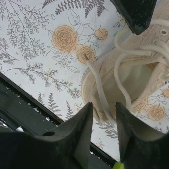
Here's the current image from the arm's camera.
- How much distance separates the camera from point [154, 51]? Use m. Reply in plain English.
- The distance between the lens and point [154, 51] is 0.147m.
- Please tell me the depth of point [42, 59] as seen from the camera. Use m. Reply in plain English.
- Point [42, 59] has a depth from the camera of 0.258m.
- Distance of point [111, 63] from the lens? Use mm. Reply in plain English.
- Measured from the camera, point [111, 63] is 168mm away.
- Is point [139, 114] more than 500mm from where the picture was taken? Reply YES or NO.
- NO.
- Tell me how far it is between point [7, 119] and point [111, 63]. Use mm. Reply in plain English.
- The distance from point [7, 119] to point [111, 63] is 230mm.
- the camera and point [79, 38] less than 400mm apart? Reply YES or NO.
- YES.
